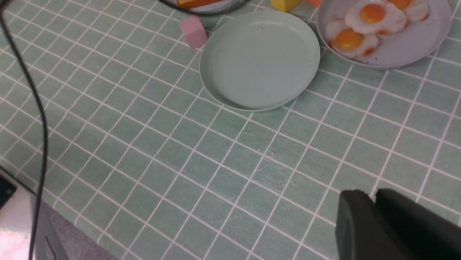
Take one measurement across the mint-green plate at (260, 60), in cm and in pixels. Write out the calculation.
Real span ≈ 19.6 cm
Edge pixels: (200, 60), (319, 60)
Apparent span = 319 − 200 = 119 px
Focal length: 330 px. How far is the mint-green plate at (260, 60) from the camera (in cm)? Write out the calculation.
Depth = focal length × real span ÷ apparent span = 330 × 19.6 ÷ 119 = 54.4 cm
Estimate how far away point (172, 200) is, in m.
0.47
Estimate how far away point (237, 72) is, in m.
0.55
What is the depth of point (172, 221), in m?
0.46
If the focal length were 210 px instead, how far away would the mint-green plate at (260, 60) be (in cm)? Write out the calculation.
Depth = focal length × real span ÷ apparent span = 210 × 19.6 ÷ 119 = 34.6 cm
